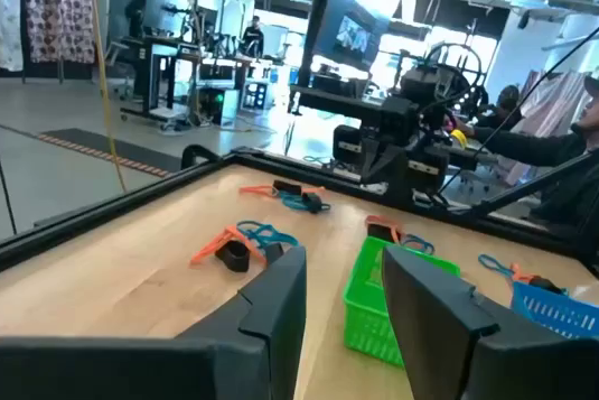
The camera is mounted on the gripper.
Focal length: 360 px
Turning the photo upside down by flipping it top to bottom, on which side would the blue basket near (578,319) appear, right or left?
Right
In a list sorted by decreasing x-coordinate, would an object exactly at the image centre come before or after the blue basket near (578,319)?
After
